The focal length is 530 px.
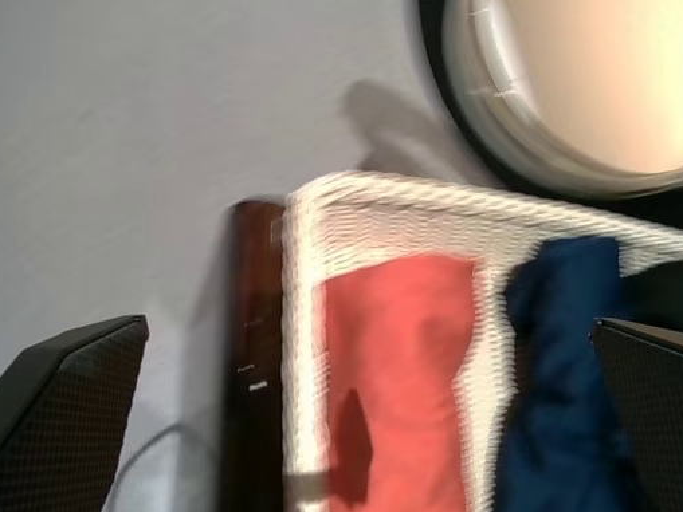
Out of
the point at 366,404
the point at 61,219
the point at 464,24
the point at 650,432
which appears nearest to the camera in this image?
the point at 650,432

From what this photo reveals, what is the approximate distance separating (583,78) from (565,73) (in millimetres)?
14

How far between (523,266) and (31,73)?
79.8 cm

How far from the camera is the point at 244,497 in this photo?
0.924 ft

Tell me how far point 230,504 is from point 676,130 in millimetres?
404

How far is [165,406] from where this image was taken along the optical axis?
2.121 ft

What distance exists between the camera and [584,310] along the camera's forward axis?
0.361 m

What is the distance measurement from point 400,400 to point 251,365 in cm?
9.0

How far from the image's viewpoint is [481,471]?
35.1 cm

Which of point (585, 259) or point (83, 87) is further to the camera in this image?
point (83, 87)

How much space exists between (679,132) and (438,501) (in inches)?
12.64

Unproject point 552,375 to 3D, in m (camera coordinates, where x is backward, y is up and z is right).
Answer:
(-0.349, -0.080, 0.139)

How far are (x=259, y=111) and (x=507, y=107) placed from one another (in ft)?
1.569

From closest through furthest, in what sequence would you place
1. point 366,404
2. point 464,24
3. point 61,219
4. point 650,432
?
point 650,432 < point 366,404 < point 464,24 < point 61,219

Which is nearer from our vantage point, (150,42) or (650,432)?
(650,432)

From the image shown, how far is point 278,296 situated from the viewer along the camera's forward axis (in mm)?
315

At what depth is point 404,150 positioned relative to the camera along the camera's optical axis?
86.6 centimetres

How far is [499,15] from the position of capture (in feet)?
1.411

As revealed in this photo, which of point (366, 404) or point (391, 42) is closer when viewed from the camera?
point (366, 404)

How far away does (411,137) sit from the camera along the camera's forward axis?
0.879 meters

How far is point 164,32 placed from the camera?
880mm

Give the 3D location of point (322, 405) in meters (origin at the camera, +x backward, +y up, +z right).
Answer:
(-0.306, -0.089, -0.011)

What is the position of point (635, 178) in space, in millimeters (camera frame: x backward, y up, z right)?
(-436, 61, 235)
